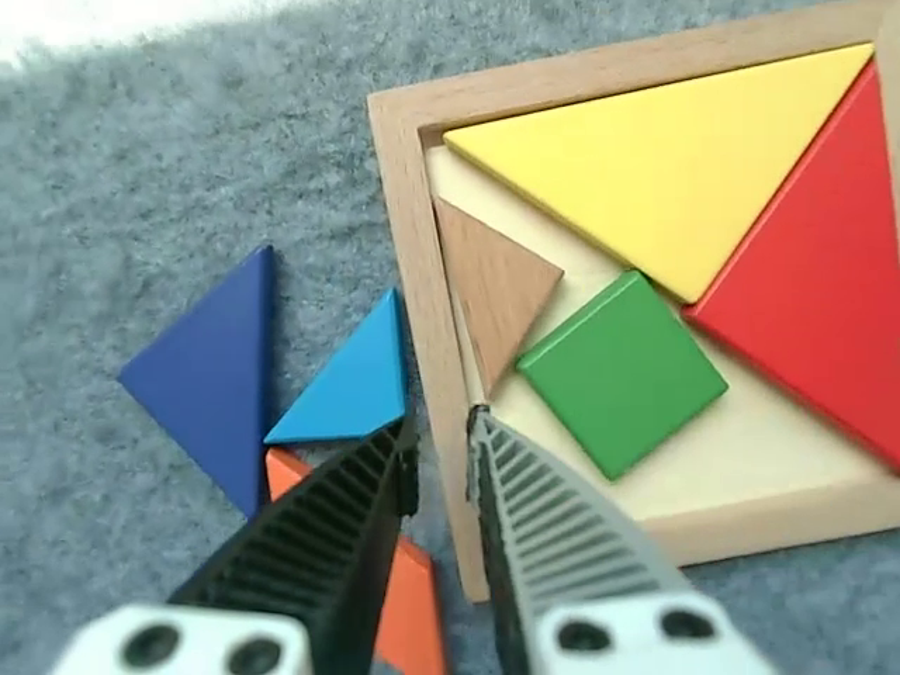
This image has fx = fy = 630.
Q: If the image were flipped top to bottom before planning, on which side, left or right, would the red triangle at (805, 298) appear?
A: right
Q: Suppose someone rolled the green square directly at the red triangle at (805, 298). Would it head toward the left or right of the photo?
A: right
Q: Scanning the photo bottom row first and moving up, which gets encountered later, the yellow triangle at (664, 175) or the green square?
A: the yellow triangle
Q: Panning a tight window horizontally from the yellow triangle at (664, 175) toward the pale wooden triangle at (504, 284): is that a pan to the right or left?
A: left
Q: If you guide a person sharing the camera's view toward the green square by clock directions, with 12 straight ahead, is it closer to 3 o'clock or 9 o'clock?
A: 3 o'clock
